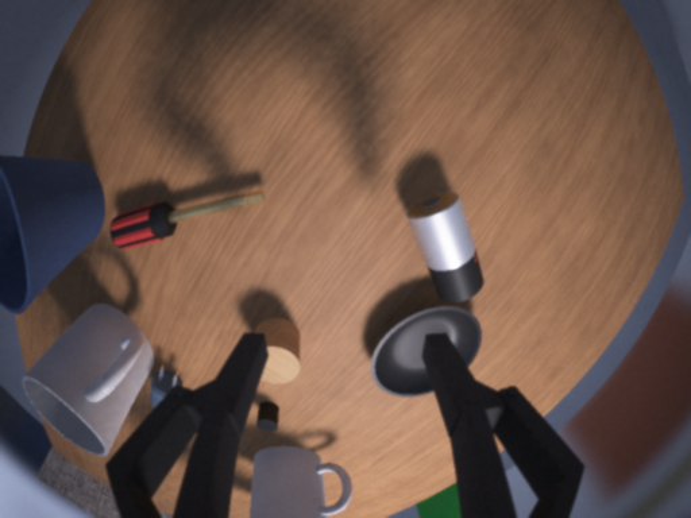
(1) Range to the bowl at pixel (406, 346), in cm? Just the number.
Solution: 20.1
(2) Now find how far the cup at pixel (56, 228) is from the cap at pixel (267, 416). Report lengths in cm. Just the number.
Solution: 20.5
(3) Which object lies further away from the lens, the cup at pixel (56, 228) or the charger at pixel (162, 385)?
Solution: charger
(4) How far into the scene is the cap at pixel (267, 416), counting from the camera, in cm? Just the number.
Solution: 19.8
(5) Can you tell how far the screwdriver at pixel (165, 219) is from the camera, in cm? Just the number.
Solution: 13.0
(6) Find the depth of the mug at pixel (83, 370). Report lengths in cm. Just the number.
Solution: 10.6
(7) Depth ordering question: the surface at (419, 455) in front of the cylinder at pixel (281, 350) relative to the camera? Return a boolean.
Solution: false
